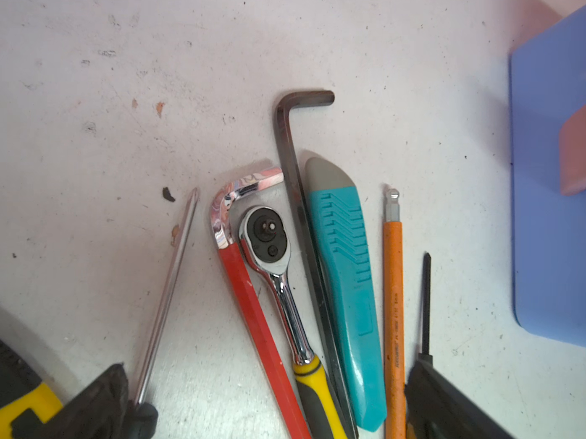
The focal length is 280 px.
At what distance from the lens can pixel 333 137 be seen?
0.638 feet

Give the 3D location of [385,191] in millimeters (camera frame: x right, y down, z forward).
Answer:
(65, -19, 210)

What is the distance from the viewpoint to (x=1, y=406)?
0.093 meters

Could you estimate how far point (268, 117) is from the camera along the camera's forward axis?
6.86 inches

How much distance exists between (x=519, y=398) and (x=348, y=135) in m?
0.248

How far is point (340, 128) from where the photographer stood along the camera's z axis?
198 millimetres

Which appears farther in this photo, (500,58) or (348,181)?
(500,58)

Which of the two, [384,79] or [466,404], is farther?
[384,79]

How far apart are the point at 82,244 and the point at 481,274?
28.1cm

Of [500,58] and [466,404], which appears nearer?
[466,404]

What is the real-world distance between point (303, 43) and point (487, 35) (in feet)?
0.669

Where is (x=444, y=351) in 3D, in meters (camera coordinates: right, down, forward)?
(0.110, 0.091, 0.219)

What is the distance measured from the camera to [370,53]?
0.217 m

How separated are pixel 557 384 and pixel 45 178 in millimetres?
413

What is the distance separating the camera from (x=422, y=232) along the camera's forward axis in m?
0.221

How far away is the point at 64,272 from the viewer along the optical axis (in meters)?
0.119

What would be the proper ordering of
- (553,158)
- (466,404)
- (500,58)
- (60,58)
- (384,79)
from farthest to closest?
(500,58) > (553,158) > (384,79) > (60,58) > (466,404)

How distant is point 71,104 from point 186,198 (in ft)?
0.225

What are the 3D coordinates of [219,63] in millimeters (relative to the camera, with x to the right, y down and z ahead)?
(-44, -86, 163)

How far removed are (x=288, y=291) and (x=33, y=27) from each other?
0.176 meters

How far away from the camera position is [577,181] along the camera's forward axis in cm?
21.3

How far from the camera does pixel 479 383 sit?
0.232 metres

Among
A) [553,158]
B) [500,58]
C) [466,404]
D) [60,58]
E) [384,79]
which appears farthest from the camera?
[500,58]
